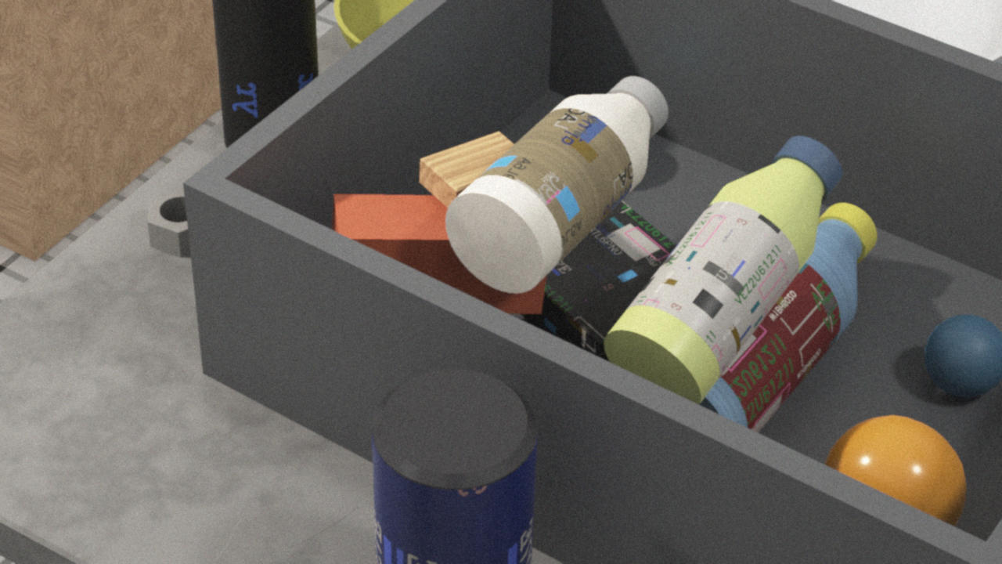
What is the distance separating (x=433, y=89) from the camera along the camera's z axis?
109.7cm

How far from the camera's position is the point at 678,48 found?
113.8 cm

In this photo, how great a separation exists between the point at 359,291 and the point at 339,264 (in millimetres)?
15

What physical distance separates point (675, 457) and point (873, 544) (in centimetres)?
8.9

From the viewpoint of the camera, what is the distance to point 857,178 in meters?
1.117

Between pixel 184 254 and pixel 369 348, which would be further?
pixel 184 254

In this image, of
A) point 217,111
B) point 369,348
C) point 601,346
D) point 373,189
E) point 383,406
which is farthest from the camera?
point 217,111

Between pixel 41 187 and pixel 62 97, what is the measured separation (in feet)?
0.361

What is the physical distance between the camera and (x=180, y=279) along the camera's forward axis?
3.584ft

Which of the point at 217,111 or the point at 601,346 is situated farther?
the point at 217,111

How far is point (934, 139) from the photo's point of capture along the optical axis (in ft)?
3.520

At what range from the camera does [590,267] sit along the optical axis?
1.057m

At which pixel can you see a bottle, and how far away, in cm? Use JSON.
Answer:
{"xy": [555, 185], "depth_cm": 95.5}

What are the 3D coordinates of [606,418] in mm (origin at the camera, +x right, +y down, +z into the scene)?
(43, 56, 881)

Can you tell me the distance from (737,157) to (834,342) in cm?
14.2

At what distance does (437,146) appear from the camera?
1.126 m

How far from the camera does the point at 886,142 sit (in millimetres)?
1092

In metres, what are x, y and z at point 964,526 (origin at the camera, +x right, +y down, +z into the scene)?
(0.211, 0.111, 0.973)
